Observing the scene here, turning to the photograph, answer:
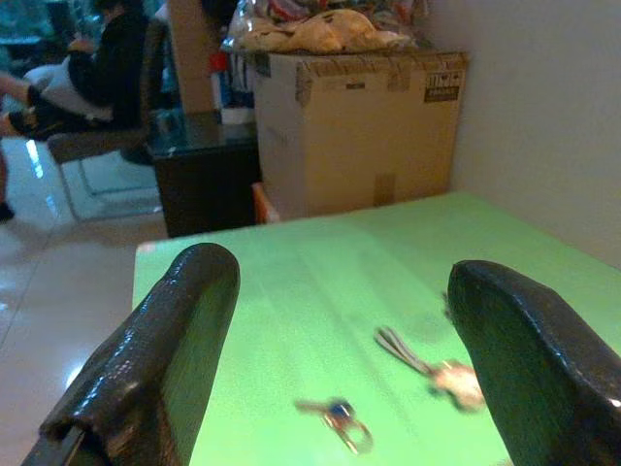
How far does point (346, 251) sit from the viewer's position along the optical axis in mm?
578

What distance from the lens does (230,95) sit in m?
1.24

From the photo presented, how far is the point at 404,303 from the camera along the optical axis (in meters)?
0.47

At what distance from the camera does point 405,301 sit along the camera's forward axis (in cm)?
47.3

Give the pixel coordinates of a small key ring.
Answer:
(341,420)

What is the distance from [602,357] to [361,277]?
460 mm

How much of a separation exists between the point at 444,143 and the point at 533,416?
75.6 centimetres

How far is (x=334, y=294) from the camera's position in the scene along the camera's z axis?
19.09 inches

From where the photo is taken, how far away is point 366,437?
0.31m

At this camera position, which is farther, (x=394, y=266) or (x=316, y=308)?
(x=394, y=266)

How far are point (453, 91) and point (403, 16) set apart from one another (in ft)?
0.61

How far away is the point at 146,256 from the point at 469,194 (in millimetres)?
595

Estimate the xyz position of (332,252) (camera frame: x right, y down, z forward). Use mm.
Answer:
(25, 28, 575)

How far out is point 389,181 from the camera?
0.76m

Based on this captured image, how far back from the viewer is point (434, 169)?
78.5 cm

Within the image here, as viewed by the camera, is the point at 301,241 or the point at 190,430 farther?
the point at 301,241

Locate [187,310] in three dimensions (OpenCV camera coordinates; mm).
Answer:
(-23, 14, 71)

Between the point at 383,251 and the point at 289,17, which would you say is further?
the point at 289,17
